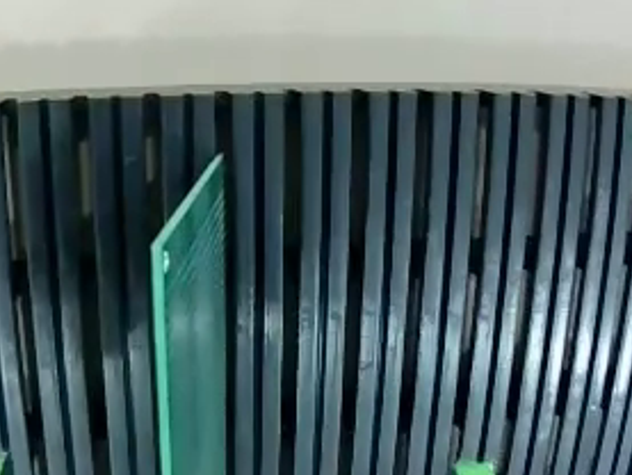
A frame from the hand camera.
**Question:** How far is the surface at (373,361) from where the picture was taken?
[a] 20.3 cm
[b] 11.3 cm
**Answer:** [a] 20.3 cm

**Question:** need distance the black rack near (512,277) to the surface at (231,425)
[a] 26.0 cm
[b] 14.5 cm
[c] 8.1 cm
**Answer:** [c] 8.1 cm

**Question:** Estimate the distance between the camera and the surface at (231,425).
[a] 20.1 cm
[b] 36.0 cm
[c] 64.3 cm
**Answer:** [a] 20.1 cm

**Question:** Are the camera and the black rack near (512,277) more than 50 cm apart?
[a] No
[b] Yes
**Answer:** [a] No

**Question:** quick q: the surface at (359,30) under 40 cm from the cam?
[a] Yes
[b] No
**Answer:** [a] Yes

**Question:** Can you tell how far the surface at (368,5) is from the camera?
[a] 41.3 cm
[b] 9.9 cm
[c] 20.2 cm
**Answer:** [c] 20.2 cm

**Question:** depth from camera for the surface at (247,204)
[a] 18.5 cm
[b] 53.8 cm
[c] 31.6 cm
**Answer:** [a] 18.5 cm

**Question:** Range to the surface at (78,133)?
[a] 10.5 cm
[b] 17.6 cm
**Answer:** [b] 17.6 cm

